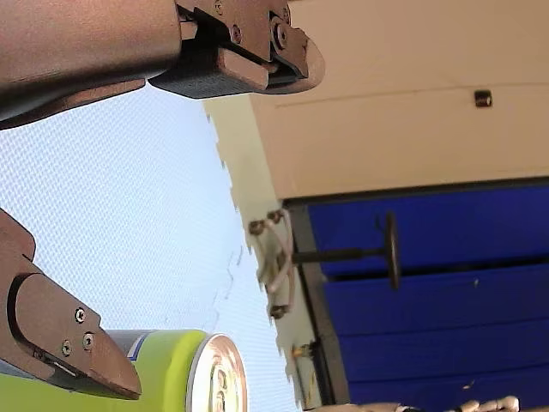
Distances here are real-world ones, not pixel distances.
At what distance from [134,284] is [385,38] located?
2.137 meters

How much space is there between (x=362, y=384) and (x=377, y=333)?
505 millimetres

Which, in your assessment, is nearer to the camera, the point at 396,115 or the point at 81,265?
the point at 81,265

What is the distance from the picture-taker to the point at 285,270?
8.088ft

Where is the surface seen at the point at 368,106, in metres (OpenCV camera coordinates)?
(0.599, -0.568, 2.467)

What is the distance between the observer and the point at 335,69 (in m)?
2.412

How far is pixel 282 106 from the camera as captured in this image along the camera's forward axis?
2589 millimetres

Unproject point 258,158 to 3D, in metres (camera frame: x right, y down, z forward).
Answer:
(0.117, -0.356, 2.694)

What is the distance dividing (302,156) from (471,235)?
0.943 m

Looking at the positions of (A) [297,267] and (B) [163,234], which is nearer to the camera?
(B) [163,234]

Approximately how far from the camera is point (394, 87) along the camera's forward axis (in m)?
2.378

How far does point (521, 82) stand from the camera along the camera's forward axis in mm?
2161

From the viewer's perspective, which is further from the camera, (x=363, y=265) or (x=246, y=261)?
(x=363, y=265)

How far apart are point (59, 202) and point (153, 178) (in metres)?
0.138

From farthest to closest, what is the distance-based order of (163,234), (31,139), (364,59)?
(364,59) > (163,234) > (31,139)

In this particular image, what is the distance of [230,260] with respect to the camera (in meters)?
0.647

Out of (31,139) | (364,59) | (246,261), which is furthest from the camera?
(364,59)

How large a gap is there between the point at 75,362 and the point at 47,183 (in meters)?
0.256

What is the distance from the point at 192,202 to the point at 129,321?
170mm

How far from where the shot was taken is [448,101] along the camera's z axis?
233.6 centimetres

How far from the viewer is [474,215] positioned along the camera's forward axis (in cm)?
260.7

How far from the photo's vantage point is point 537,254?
263.0 cm

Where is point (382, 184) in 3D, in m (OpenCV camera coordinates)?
(0.702, -0.237, 2.669)
